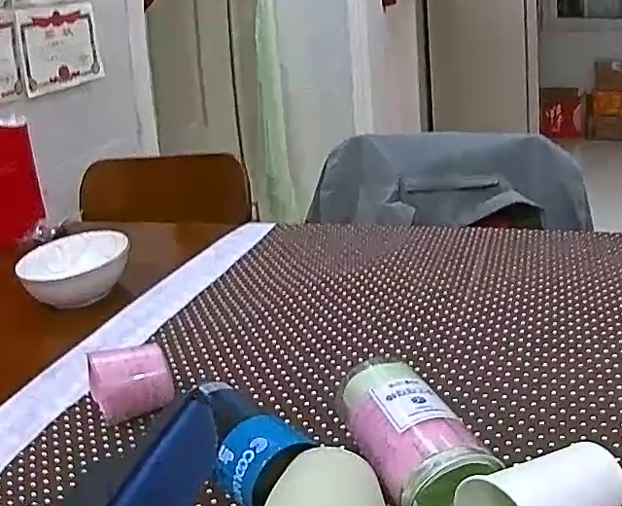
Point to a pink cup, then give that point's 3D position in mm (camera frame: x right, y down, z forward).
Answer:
(126, 381), at (-161, 108, 492)

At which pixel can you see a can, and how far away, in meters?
[259,456], 0.357 meters

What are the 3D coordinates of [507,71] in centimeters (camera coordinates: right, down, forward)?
(126.3, -120.1, 367.7)

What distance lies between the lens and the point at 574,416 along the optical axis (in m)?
0.428

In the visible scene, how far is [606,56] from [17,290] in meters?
4.903

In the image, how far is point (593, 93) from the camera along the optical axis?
4.381 metres

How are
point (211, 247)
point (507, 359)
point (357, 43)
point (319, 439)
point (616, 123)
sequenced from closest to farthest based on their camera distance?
1. point (319, 439)
2. point (507, 359)
3. point (211, 247)
4. point (357, 43)
5. point (616, 123)

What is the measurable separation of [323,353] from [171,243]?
17.37 inches

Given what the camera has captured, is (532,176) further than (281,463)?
Yes

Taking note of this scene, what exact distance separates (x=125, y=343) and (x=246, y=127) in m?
2.068

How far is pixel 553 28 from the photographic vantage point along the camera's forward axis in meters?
4.498

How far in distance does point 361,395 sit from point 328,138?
2272mm

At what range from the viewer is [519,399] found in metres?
0.465

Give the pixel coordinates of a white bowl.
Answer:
(71, 267)

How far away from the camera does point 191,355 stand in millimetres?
605

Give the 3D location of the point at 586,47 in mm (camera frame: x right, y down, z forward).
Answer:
(2251, -1743, 4447)

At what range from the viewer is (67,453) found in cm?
47.1

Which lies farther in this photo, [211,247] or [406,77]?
[406,77]

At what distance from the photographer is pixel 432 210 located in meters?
1.071

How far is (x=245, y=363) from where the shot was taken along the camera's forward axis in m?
0.584
